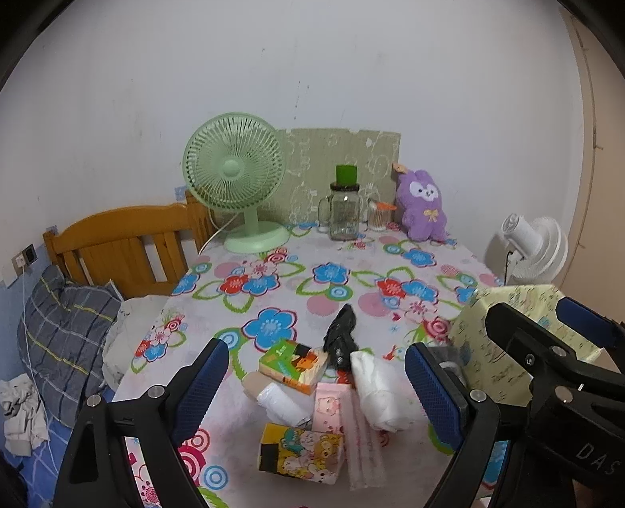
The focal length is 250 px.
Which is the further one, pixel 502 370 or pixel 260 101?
pixel 260 101

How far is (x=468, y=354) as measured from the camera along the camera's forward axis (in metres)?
0.243

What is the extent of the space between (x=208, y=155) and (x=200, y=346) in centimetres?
35.3

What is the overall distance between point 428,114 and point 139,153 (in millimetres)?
905

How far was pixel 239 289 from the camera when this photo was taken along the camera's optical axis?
44.6 centimetres

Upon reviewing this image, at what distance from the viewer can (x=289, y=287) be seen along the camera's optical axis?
448mm

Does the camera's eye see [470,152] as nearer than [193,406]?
No

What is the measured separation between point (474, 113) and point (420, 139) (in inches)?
9.80

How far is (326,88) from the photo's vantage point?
22.51 inches

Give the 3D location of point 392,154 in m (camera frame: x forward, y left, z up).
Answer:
(0.664, -0.235, 0.300)

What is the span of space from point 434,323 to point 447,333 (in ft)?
0.096

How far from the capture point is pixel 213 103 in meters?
0.567

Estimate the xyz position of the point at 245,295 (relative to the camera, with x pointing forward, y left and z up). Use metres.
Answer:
(0.429, 0.121, -0.074)

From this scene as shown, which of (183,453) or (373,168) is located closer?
(183,453)

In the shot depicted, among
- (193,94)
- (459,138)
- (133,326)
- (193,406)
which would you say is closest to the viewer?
(193,406)

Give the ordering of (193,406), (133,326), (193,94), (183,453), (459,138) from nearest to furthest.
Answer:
(193,406), (183,453), (133,326), (193,94), (459,138)

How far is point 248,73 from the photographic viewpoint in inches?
21.09

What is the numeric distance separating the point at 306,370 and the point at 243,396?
0.084 metres

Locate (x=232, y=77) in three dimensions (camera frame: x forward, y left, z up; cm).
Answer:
(53.5, 22.5, 50.5)

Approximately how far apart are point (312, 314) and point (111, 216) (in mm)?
793

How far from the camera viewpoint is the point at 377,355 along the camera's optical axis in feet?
0.984

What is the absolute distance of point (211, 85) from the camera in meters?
0.538

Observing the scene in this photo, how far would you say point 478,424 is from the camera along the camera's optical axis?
4.8 cm
